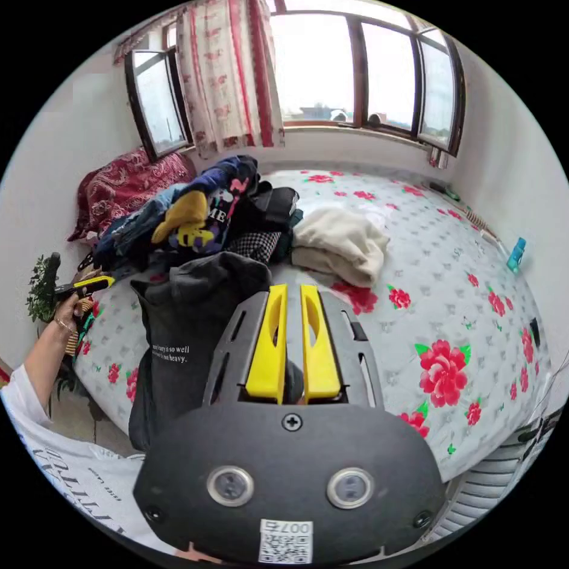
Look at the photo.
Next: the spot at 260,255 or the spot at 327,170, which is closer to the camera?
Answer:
The closer one is the spot at 260,255.
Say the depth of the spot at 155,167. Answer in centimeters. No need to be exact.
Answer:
109 centimeters.
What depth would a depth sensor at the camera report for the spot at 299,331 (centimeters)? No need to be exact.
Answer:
Estimated at 48 centimeters.
